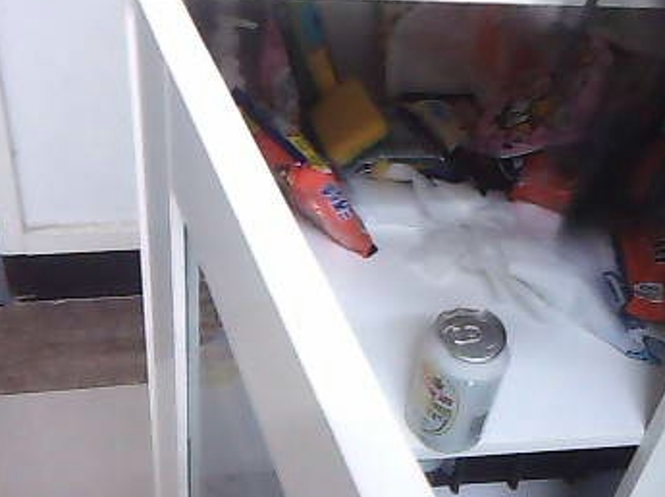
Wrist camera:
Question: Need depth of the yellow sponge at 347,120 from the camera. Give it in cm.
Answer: 99.2

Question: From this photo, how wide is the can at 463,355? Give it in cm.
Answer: 6.7

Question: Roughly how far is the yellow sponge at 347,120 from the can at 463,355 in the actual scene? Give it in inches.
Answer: 15.8

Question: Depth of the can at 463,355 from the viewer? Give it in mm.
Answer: 657

